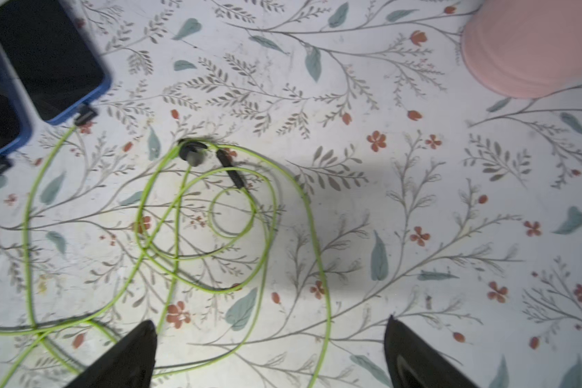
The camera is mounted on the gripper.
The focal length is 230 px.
Q1. Measure the gap from the fingertips to the phone near (62, 73). (Unit: meters) No need to be exact.
A1. About 0.29 meters.

